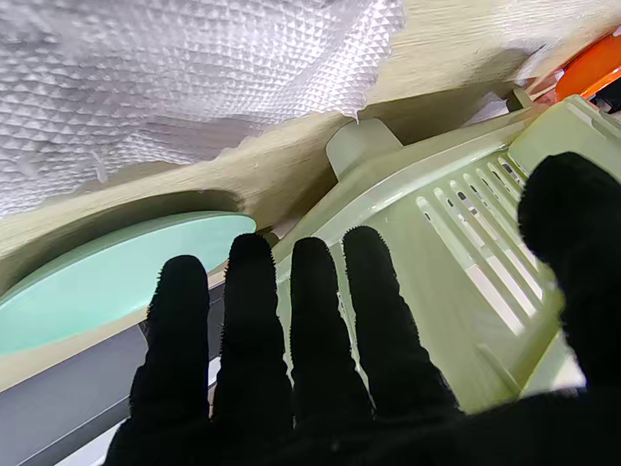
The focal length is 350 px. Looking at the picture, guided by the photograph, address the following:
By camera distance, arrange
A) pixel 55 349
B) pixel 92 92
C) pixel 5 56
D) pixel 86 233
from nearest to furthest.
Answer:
pixel 5 56 → pixel 92 92 → pixel 86 233 → pixel 55 349

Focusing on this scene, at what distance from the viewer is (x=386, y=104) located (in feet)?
0.842

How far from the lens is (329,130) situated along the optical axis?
0.247 m

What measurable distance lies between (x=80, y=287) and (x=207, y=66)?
0.661ft

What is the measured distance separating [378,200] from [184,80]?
0.414 feet

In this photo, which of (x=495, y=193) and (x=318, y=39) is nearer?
(x=318, y=39)

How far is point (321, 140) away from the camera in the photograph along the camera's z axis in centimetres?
25.6

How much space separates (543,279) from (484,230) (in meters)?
0.049

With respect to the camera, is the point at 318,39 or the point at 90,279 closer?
the point at 318,39

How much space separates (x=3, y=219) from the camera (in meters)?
0.141

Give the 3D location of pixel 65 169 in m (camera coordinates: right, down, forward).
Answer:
(-0.091, -0.023, 0.129)

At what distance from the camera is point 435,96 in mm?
300

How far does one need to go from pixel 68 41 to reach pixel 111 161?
6.0 cm

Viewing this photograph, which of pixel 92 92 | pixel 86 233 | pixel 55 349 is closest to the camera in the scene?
pixel 92 92

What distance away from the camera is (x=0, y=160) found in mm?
108

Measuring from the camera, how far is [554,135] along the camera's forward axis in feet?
0.848

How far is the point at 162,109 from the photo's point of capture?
130 millimetres

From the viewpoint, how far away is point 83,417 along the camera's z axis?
464 millimetres

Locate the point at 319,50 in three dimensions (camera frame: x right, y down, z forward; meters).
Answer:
(0.004, -0.076, 0.148)

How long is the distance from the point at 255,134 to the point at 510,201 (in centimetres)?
18.9

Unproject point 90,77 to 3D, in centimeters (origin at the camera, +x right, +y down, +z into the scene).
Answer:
(-6.3, -4.4, 10.0)

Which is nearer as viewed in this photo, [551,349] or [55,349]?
[551,349]

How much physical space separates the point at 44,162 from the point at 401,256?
17.6 centimetres
